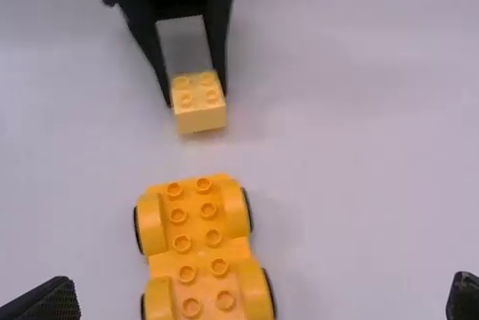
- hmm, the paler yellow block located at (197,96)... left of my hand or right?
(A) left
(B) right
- (A)
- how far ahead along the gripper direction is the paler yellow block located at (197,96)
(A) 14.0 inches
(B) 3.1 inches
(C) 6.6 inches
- (C)
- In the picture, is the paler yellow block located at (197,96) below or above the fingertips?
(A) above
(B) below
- (A)
